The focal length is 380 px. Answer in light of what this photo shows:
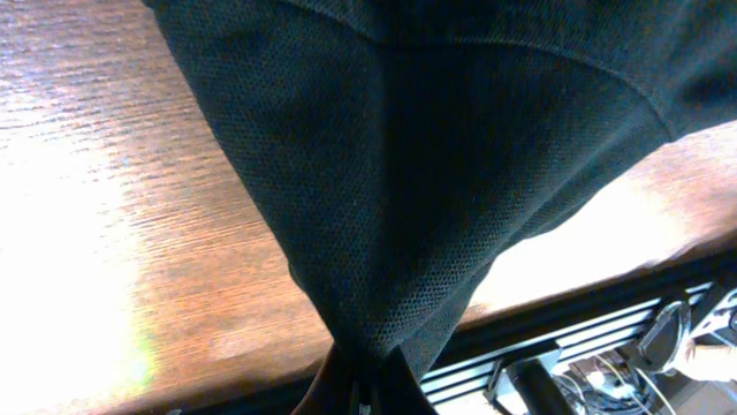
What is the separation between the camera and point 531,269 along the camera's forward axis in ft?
0.720

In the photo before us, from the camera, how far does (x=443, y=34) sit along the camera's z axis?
0.119m

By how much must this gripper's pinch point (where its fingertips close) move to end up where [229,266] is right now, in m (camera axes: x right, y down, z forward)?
(-0.056, -0.010, 0.057)

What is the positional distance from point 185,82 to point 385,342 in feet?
0.290

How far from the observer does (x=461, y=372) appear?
236mm

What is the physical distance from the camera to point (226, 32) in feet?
0.312

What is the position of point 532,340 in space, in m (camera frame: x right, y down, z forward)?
(0.105, 0.085, 0.240)

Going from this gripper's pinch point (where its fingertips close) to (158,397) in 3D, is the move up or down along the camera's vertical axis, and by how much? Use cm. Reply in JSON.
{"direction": "down", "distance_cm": 6.4}

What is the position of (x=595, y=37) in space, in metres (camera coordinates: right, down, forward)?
(0.079, -0.059, 0.129)

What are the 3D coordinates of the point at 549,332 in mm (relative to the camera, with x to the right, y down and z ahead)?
(117, 81, 242)

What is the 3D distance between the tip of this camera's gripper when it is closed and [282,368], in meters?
0.135

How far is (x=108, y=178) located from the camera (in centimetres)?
11.6

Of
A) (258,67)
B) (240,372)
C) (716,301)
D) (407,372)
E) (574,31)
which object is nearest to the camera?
(407,372)

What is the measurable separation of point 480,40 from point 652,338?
0.284m

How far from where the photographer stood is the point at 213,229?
13.9cm

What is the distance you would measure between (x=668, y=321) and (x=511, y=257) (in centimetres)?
16.1

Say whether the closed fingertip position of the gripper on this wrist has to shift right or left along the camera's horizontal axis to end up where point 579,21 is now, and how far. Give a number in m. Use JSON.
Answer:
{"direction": "right", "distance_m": 0.072}

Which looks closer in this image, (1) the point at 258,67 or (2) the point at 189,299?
(1) the point at 258,67

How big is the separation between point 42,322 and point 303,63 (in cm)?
14.2

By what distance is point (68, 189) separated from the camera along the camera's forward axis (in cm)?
11.4

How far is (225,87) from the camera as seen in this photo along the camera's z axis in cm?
9.7

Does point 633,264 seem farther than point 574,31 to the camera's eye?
Yes

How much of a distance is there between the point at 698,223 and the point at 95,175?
0.328 m

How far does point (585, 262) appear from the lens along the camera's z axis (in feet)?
0.763

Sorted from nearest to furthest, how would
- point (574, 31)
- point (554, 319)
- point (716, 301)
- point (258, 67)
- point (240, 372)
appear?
point (258, 67), point (574, 31), point (240, 372), point (554, 319), point (716, 301)

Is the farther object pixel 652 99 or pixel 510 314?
pixel 510 314

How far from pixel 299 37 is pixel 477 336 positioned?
0.682 ft
